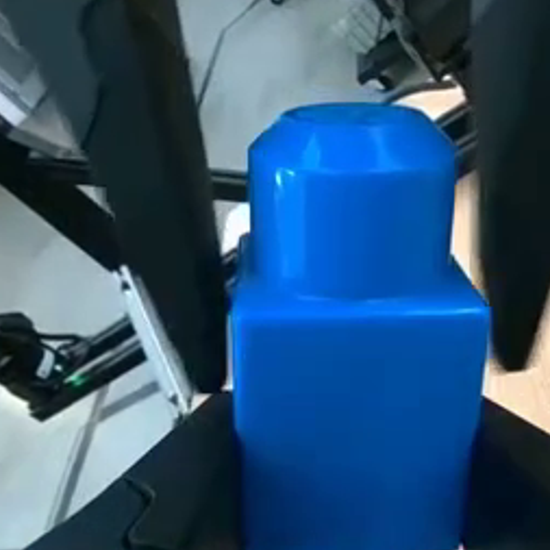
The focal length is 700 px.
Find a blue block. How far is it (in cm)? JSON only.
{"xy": [359, 311], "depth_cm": 8.3}
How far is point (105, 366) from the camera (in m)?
0.80
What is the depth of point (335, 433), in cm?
8.9
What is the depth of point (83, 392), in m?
0.81
